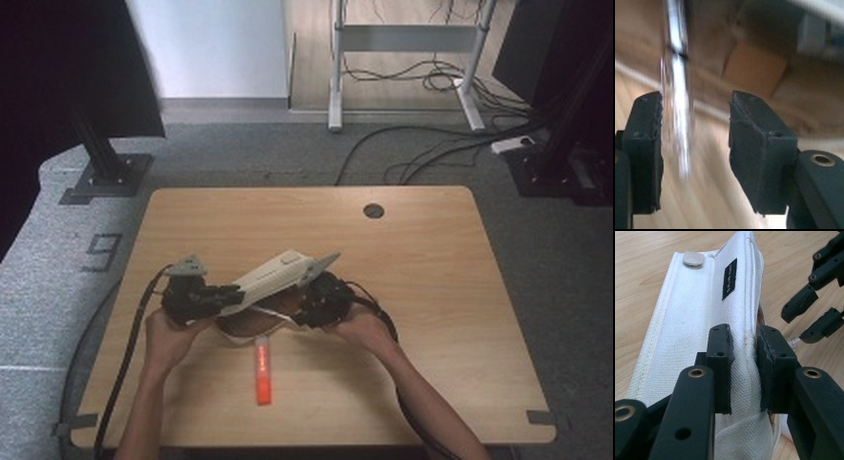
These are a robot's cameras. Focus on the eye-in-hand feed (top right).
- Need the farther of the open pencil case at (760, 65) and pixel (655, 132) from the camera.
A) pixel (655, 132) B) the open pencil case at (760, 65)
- B) the open pencil case at (760, 65)
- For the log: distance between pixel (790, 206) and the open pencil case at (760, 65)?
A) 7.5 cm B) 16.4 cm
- A) 7.5 cm
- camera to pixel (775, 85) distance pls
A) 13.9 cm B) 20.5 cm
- A) 13.9 cm
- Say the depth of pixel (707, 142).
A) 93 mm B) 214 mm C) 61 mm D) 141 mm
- D) 141 mm
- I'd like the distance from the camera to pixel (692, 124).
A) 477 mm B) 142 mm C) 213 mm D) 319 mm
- B) 142 mm
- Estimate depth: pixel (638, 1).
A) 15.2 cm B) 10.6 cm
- A) 15.2 cm
